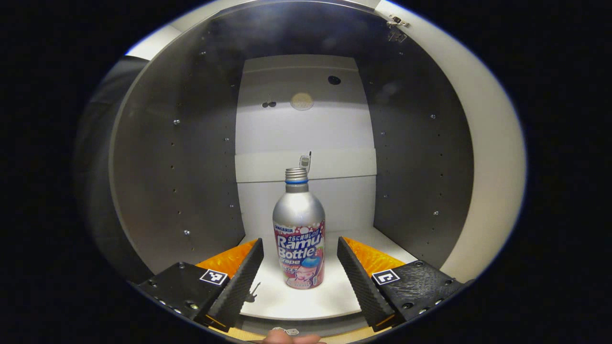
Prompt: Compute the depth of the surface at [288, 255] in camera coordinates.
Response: 6.0 in

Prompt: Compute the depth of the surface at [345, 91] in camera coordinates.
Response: 13.7 in

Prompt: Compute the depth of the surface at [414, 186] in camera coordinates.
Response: 8.5 in

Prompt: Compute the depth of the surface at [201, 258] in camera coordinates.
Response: 6.1 in

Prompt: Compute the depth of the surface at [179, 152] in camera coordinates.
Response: 5.8 in

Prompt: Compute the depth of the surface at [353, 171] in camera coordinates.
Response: 14.2 in

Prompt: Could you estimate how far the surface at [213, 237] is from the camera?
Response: 8.3 in

